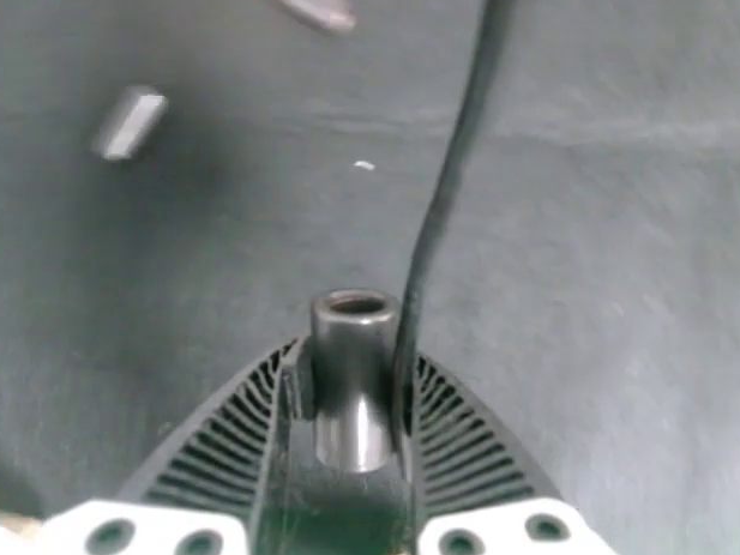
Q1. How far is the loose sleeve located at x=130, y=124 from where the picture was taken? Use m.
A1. 0.274 m

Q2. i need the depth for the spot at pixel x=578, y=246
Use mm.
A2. 247 mm

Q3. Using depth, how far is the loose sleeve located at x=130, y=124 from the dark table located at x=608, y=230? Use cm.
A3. 23.7 cm

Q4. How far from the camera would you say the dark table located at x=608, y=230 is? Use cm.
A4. 24.5 cm

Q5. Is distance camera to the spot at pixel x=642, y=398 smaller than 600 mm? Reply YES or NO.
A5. YES

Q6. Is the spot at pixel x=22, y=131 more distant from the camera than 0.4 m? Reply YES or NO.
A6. NO

